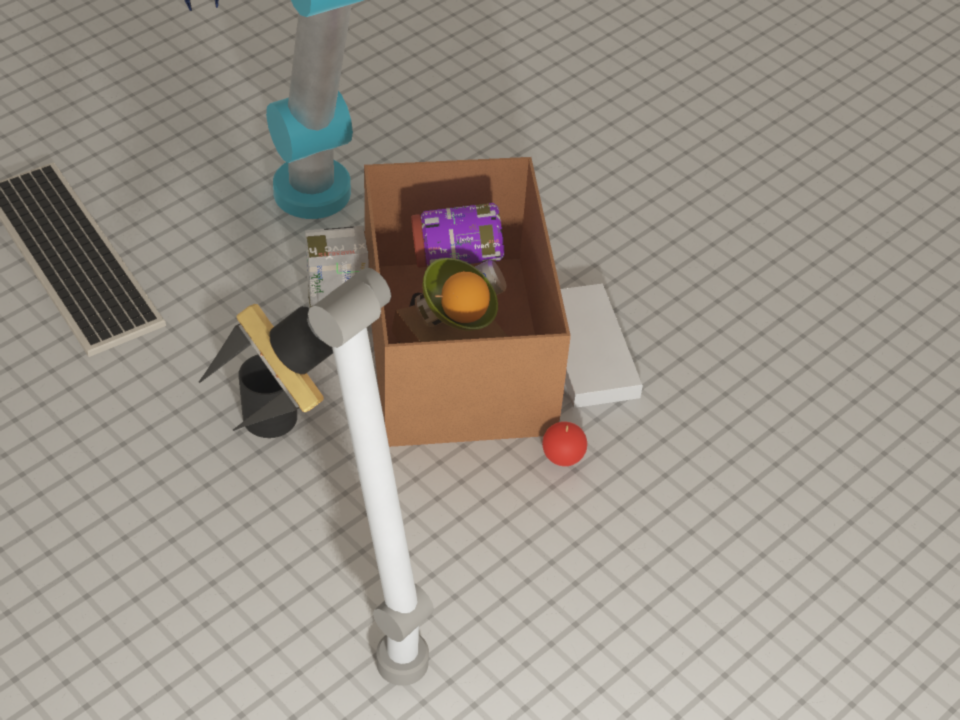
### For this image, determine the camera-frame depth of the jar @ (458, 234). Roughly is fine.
2.4 m

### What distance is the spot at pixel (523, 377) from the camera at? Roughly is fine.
2.3 m

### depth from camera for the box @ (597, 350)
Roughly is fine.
2.5 m

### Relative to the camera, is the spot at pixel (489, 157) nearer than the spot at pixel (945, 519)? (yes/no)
No

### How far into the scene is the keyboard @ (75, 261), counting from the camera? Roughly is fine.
2.6 m

